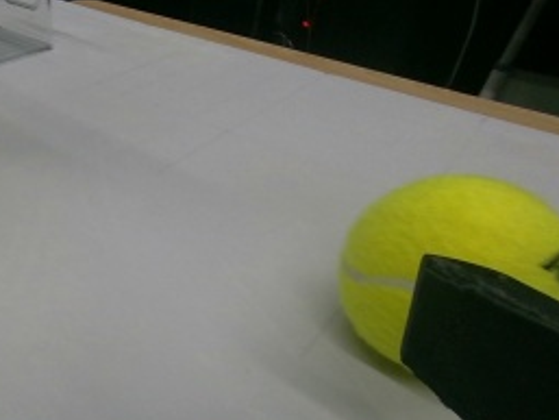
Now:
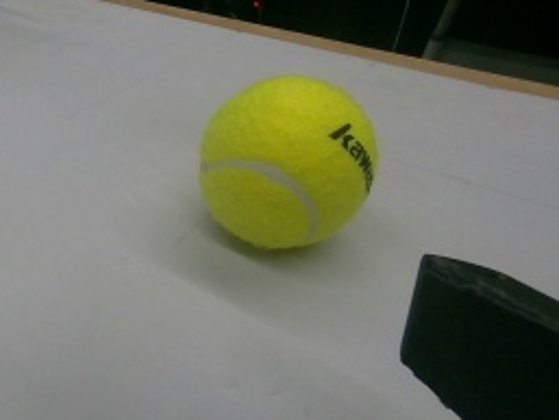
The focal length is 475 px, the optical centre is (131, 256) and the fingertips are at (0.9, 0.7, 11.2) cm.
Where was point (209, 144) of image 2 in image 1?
[366, 252]
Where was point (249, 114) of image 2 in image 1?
[429, 227]
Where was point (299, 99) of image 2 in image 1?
[499, 215]
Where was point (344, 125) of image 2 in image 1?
[558, 251]
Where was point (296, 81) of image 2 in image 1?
[490, 190]
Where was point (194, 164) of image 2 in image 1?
[324, 255]
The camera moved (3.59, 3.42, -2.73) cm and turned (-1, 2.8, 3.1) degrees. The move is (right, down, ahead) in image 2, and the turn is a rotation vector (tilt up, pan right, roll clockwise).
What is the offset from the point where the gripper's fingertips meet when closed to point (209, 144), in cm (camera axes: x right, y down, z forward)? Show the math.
In image 1: (366, 252)
Lens distortion: small
Corrected for the turn = (366, 252) rotated by (1, -2.8, -3.1) degrees = (337, 232)
Disparity in x = 337 - 209 = 128 px
Pixels from centre = 337 - 131 = 206 px
Depth = (focal length * move right - pixels from centre * move ahead) / disparity = (475 * 3.59 - 206 * (-2.73)) / 128 = (1705.25 - (-562.38)) / 128 = 2267.63 / 128 = 17.7 cm
Right of the camera = (x - centre x) * depth / focal length = (209 - 131) * 17.7 / 475 = 2.9 cm
Down from the camera = (y - centre y) * depth / focal length = (144 - 256) * 17.7 / 475 = -4.2 cm
Offset = (right, down, depth) - fingertips = (2.9, -4.2, 17.7) - (0.9, 0.7, 11.2) = (2.0, -4.9, 6.5) cm
Would the fingertips close on that exact spot? no
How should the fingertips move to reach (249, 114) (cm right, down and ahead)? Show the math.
In image 1: (429, 227)
Lens distortion: small
Corrected for the turn = (429, 227) rotated by (1, -2.8, -3.1) degrees = (396, 205)
Disparity in x = 396 - 249 = 147 px
Pixels from centre = 396 - 131 = 265 px
Depth = (focal length * move right - pixels from centre * move ahead) / disparity = (475 * 3.59 - 265 * (-2.73)) / 147 = (1705.25 - (-723.45)) / 147 = 2428.7 / 147 = 16.5 cm
Right of the camera = (x - centre x) * depth / focal length = (249 - 131) * 16.5 / 475 = 4.1 cm
Down from the camera = (y - centre y) * depth / focal length = (114 - 256) * 16.5 / 475 = -4.9 cm
Offset = (right, down, depth) - fingertips = (4.1, -4.9, 16.5) - (0.9, 0.7, 11.2) = (3.2, -5.6, 5.3) cm
Would the fingertips close on that exact spot? no
